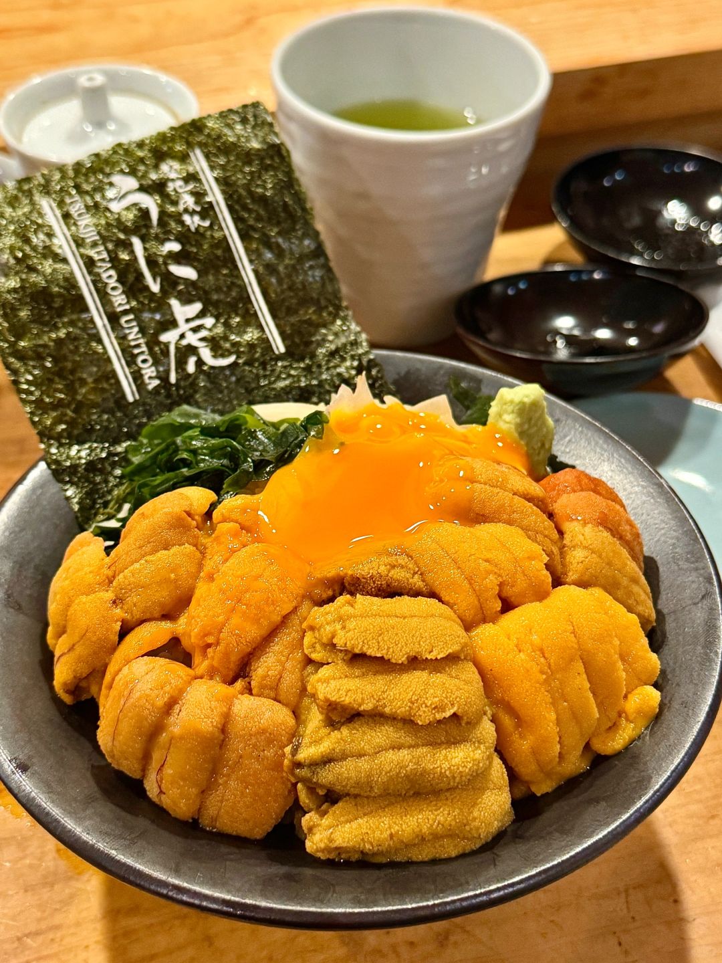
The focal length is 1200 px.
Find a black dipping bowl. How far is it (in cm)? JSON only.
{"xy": [579, 326], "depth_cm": 39.8}
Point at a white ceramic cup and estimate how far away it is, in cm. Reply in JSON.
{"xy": [398, 174], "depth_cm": 35.2}
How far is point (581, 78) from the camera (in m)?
0.445
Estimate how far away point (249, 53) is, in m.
0.458
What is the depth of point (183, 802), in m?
0.258
